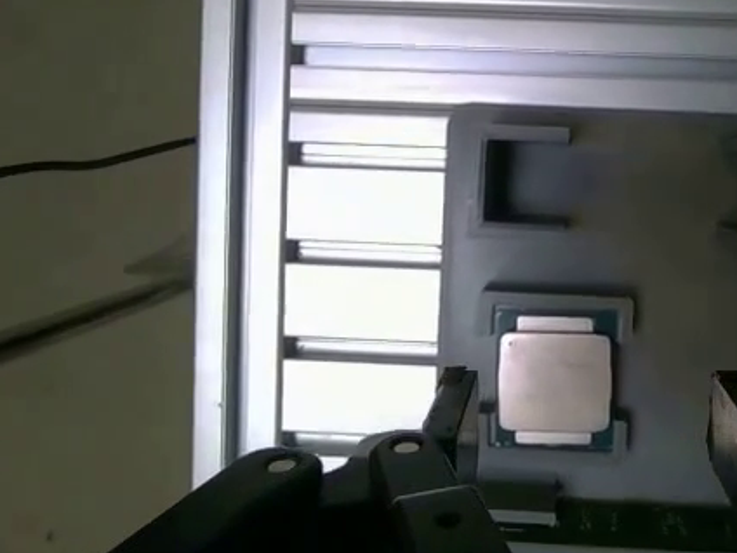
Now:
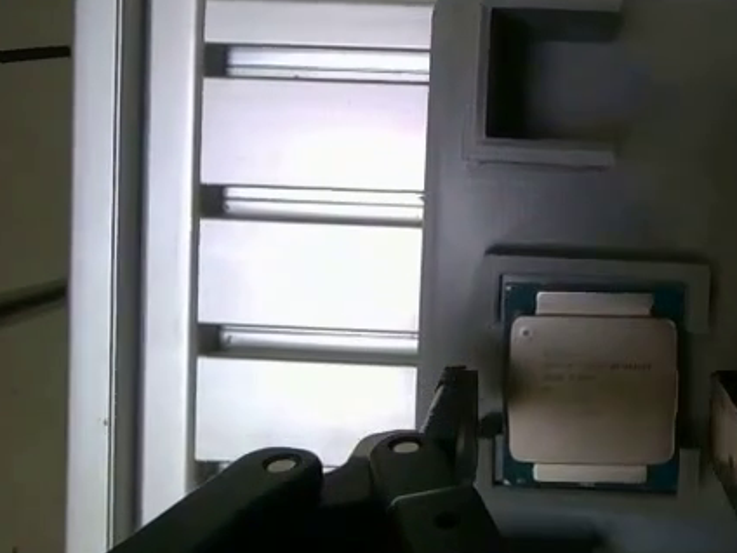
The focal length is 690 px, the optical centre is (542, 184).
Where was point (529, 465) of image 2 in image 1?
[512, 432]
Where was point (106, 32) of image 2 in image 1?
[220, 134]
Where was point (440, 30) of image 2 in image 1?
[452, 135]
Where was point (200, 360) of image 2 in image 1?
[285, 362]
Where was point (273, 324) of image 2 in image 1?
[336, 336]
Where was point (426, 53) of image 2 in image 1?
[443, 149]
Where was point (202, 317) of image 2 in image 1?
[286, 332]
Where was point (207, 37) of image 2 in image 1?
[290, 137]
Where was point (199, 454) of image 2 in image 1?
[284, 426]
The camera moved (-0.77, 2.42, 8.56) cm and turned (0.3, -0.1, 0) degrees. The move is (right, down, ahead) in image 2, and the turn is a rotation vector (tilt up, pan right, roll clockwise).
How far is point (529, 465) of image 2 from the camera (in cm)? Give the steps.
In image 1: (512, 432)
Lens distortion: small
Corrected for the turn = (512, 432) rotated by (-0.3, 0.1, 0) degrees = (513, 436)
Parallax in y = 436 − 465 = -29 px
Pixels from centre = 436 − 184 = 252 px
Depth = (focal length × move down − pixels from centre × move ahead) / parallax = (690 × 2.42 − 252 × 8.56) / (-29) = (1669.8 − 2157.12) / (-29) = -487.32 / (-29) = 16.8 cm
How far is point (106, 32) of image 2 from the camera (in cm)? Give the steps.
In image 1: (220, 134)
Lens distortion: small
Corrected for the turn = (220, 134) rotated by (-0.3, 0.1, 0) degrees = (222, 138)
Parallax in x = 222 − 106 = 116 px
Pixels from centre = 222 − 542 = -320 px
Depth = (focal length × move right − pixels from centre × move ahead) / parallax = (690 × (-0.77) − (-320) × 8.56) / 116 = (-531.3 − (-2739.2)) / 116 = 2207.9 / 116 = 19.0 cm
